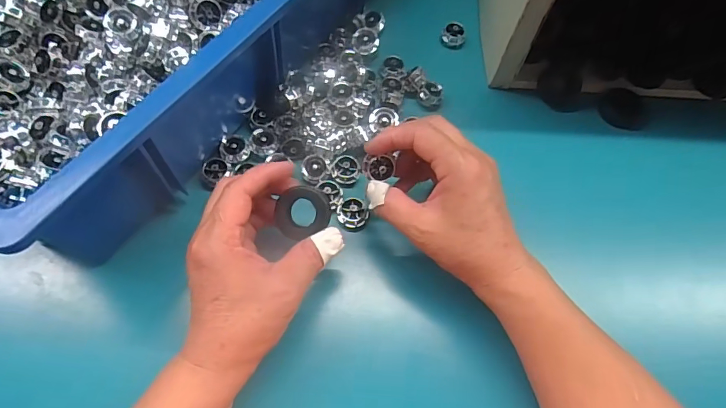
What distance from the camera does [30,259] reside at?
34.0cm

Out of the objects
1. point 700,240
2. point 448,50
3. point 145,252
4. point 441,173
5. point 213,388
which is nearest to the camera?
point 213,388

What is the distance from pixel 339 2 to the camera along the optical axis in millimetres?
424

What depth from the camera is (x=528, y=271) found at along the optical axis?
0.291 meters

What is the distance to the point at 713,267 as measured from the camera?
0.385 metres

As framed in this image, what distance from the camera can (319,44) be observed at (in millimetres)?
444

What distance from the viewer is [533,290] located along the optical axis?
0.936 feet

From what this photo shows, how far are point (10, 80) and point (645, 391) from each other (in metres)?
0.486

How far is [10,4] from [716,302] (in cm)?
60.6

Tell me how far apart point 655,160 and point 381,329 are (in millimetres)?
318

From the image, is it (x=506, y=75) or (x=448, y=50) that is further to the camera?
(x=448, y=50)

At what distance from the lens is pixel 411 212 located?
0.996 feet

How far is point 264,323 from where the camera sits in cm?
27.1

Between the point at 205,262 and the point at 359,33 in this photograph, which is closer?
the point at 205,262

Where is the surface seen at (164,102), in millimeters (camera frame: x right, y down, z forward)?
(-124, -64, 282)

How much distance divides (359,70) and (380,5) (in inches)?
5.37

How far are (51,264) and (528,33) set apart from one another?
16.80 inches

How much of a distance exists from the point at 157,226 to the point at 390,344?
204mm

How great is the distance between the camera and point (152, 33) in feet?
1.091

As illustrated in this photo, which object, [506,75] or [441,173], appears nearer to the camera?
[441,173]

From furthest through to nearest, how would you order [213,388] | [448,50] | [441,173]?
[448,50] → [441,173] → [213,388]

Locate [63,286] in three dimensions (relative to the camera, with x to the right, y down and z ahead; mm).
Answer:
(-221, 61, 333)

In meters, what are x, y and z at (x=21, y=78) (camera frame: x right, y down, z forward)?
(-0.263, -0.097, 0.348)
